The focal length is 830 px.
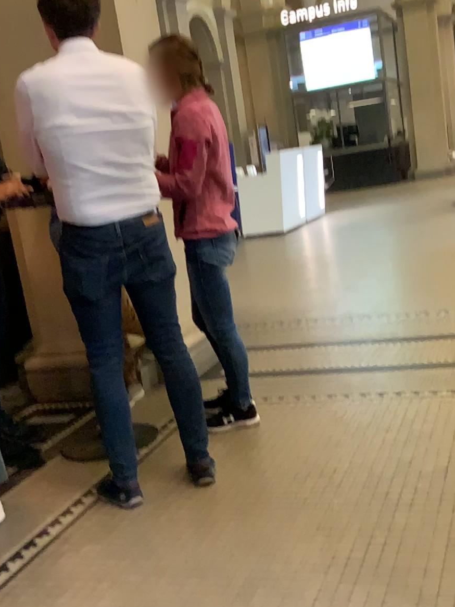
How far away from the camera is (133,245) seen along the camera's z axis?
287 centimetres

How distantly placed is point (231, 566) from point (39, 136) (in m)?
1.50

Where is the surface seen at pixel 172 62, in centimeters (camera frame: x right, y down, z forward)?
(-21, -94, 327)

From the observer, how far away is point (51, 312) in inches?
182

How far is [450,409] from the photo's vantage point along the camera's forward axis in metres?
3.41

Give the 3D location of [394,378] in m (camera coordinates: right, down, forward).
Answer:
(0.80, 0.36, 3.93)

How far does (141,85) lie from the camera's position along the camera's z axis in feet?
9.39

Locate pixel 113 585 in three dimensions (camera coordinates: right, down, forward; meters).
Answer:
(-0.33, 0.81, 2.37)

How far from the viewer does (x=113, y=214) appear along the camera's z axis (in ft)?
9.27

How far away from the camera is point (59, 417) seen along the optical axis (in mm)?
4050

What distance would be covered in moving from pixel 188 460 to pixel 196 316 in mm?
744

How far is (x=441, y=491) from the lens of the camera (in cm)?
265

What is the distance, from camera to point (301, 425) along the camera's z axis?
11.5ft

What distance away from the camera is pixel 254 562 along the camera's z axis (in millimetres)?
2391
